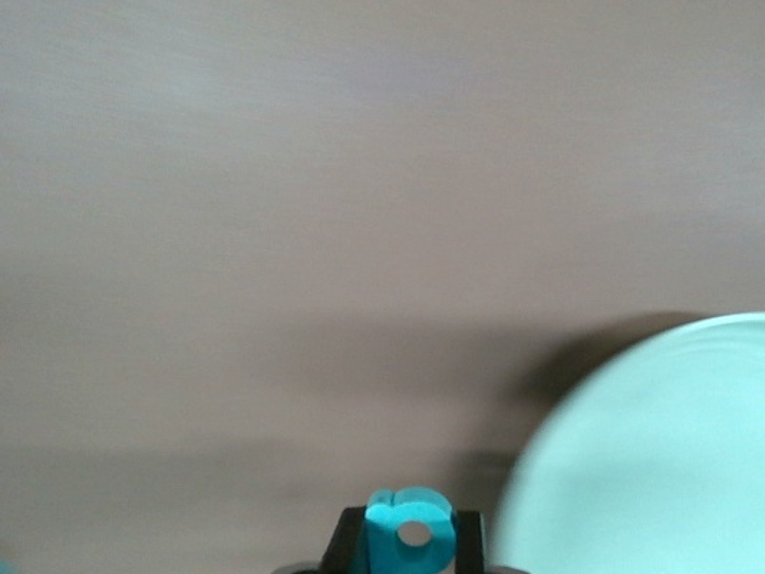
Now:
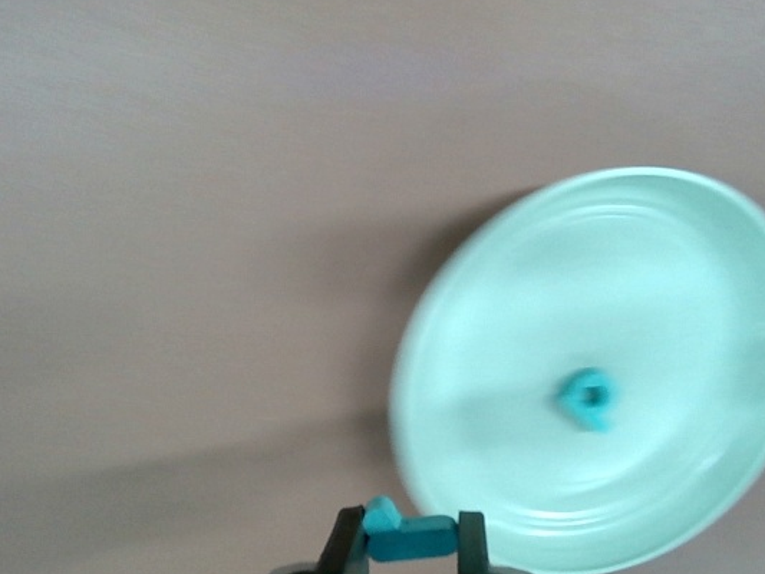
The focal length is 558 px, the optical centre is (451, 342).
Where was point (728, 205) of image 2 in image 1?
out of view
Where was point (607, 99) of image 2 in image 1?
[757, 248]
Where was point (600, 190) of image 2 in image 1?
[744, 331]
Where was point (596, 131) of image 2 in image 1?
[742, 275]
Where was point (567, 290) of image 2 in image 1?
[690, 420]
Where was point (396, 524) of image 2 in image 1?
moved
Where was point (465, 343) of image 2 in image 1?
[584, 455]
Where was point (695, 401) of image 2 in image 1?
out of view
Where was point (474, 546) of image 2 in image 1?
on the gripper
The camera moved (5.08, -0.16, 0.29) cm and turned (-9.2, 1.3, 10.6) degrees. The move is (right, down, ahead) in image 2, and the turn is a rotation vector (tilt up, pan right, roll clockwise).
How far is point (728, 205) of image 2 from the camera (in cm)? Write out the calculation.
Match in image 1: out of view, so can't triangulate
Estimated depth ≈ 23.6 cm
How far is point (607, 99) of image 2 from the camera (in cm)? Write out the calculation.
Match in image 1: (757, 248)
Lens distortion: small
Corrected for the turn = (757, 248) rotated by (9.2, -1.3, -10.6) degrees = (724, 98)
Parallax in x = 724 - 607 = 117 px
Pixels from centre = 724 - 451 = 273 px
Depth = (focal length · move right - pixels from centre · move ahead) / parallax = (558 · 5.08 - 273 · 0.29) / 117 = (2834.64 - 79.17) / 117 = 2755.47 / 117 = 23.6 cm
